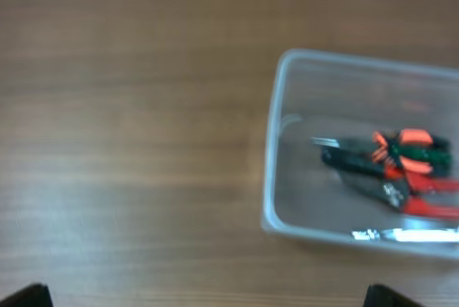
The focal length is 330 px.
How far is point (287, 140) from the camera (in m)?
0.411
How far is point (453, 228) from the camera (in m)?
0.383
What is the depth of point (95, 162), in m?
0.401
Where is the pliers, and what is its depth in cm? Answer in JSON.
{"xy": [397, 186], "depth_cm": 38.4}
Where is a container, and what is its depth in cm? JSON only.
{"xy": [344, 95], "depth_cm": 42.7}
